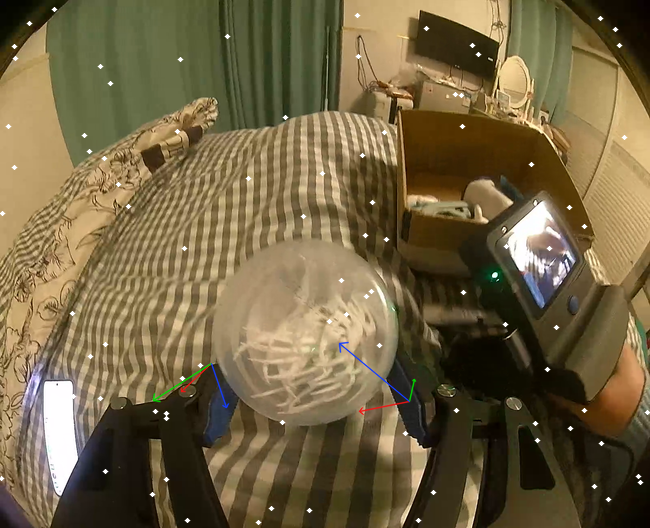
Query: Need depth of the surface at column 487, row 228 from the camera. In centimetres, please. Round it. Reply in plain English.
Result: From the lens, the surface at column 487, row 228 is about 11cm away.
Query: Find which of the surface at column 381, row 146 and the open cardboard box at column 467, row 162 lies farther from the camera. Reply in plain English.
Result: Given the surface at column 381, row 146 and the open cardboard box at column 467, row 162, the farther one from the lens is the surface at column 381, row 146.
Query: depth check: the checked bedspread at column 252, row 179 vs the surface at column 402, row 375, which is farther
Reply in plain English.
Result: Seen from the camera, of the checked bedspread at column 252, row 179 and the surface at column 402, row 375 the further one is the checked bedspread at column 252, row 179.
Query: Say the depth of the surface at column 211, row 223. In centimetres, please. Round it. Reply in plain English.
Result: By my estimate, the surface at column 211, row 223 is 28cm from the camera.
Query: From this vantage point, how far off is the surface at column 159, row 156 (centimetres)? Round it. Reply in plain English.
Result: In camera coordinates, the surface at column 159, row 156 has a depth of 32cm.
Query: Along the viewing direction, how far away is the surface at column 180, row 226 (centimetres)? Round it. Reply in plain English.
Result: The surface at column 180, row 226 lies at roughly 30cm from the camera.
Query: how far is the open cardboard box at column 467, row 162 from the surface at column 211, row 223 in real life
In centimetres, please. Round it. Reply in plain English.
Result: The direct distance between the surface at column 211, row 223 and the open cardboard box at column 467, row 162 works out to 36cm.
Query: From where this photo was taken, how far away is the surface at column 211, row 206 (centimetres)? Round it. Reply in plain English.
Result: Looking through the camera, the surface at column 211, row 206 is about 29cm away.
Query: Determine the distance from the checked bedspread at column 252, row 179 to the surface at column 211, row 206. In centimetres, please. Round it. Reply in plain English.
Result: From the checked bedspread at column 252, row 179 to the surface at column 211, row 206 it is 6cm.
